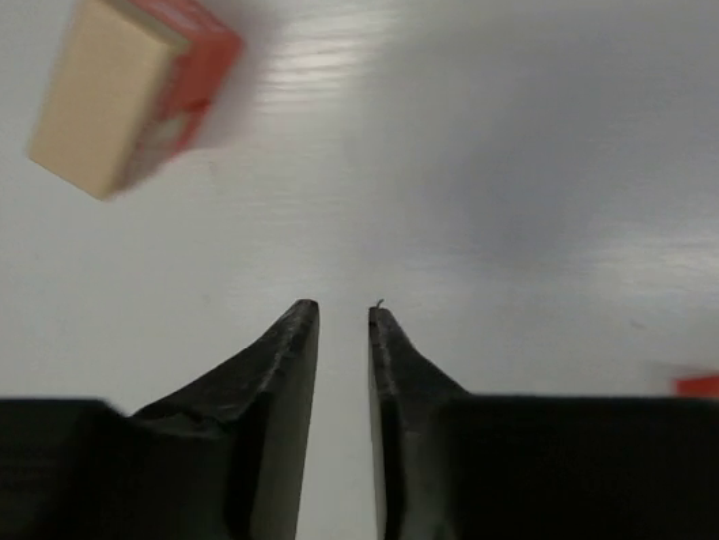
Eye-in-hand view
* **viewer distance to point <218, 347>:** 29 cm
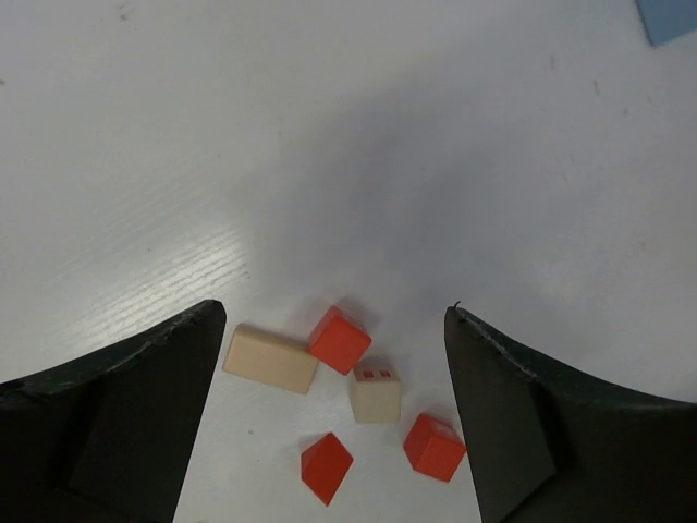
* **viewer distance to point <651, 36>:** 29 cm
